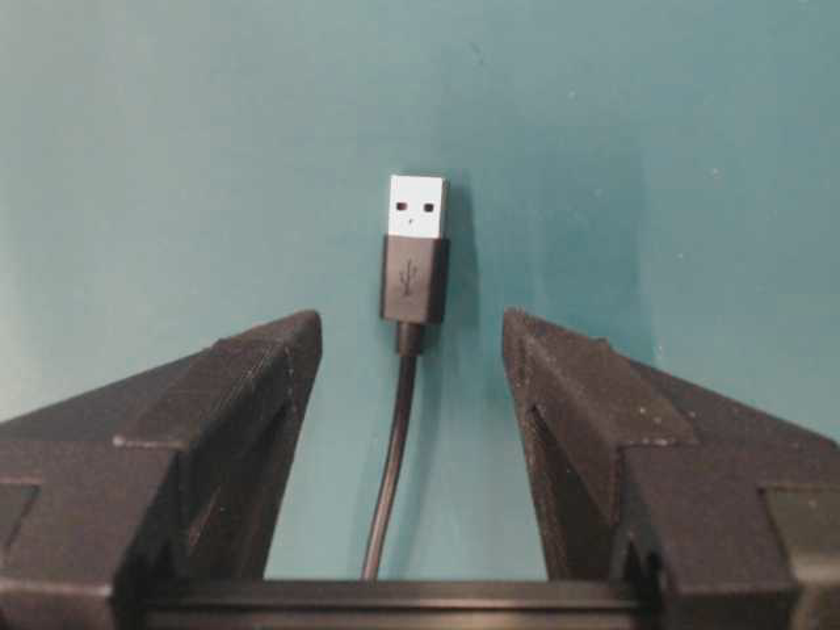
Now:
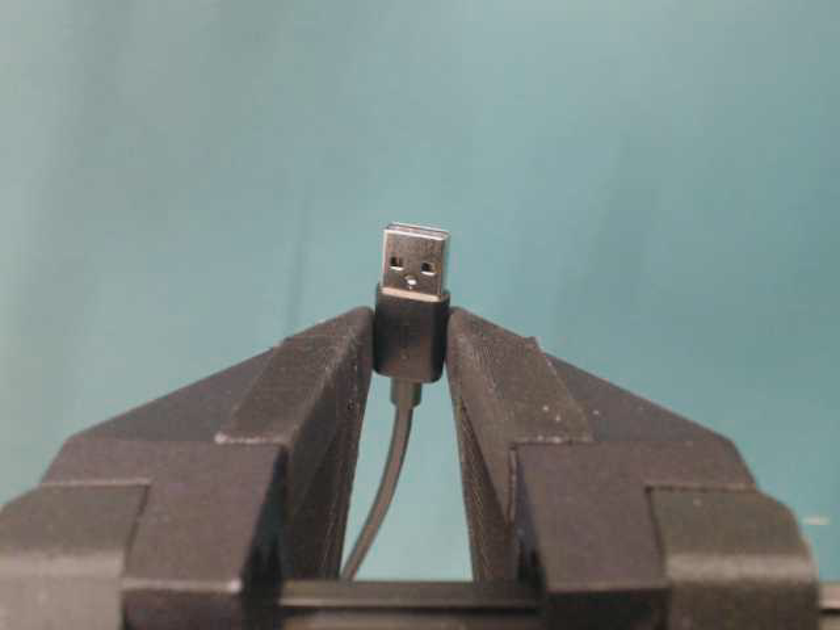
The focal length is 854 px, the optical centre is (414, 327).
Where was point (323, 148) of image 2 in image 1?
[130, 165]
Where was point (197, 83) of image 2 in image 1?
out of view
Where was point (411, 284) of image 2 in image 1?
moved
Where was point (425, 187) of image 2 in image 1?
[277, 162]
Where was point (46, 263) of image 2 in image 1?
out of view
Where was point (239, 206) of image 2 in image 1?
[62, 278]
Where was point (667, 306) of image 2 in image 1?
[690, 197]
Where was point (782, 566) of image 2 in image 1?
out of view
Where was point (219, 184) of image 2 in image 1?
[29, 259]
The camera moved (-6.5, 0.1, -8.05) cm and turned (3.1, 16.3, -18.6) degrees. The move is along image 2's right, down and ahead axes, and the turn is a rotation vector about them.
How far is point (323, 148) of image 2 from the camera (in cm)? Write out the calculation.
In image 1: (130, 165)
Lens distortion: small
Without the rotation = (130, 165) rotated by (-3.1, -16.3, 18.6) degrees = (-94, 58)
Parallax in x = -94 - 323 = -417 px
Pixels from centre = -94 - 414 = -508 px
Depth = (focal length * move right - pixels from centre * move ahead) / parallax = (854 * (-6.5) - (-508) * (-8.05)) / (-417) = (-5551 - 4089.4) / (-417) = -9640.4 / (-417) = 23.1 cm
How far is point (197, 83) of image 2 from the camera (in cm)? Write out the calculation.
In image 1: out of view, so can't triangulate
Depth: about 22.5 cm
